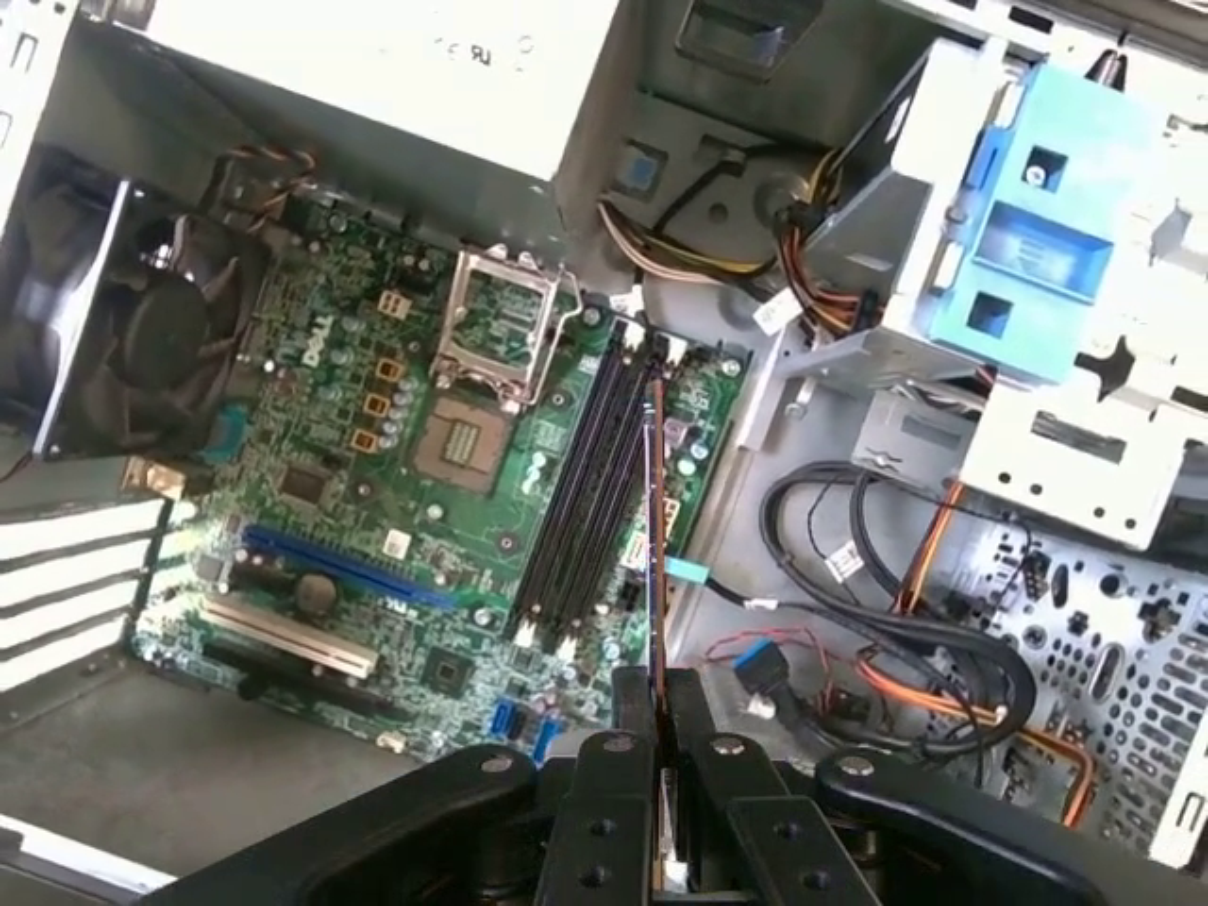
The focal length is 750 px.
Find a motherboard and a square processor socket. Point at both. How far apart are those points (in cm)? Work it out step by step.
Motherboard: at (408, 565), depth: about 37.2 cm
Square processor socket: at (463, 442), depth: about 36.7 cm
Offset in the image plane: about 6.7 cm
Depth offset = 37.2 - 36.7 = 0.5 cm
Distance = sqrt(offset in the image plane^2 + depth offset^2) = sqrt(6.7^2 + 0.5^2) = 6.7 cm
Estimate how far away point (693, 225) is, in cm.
37.1
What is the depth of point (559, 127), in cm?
21.9
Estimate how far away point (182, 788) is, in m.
0.30
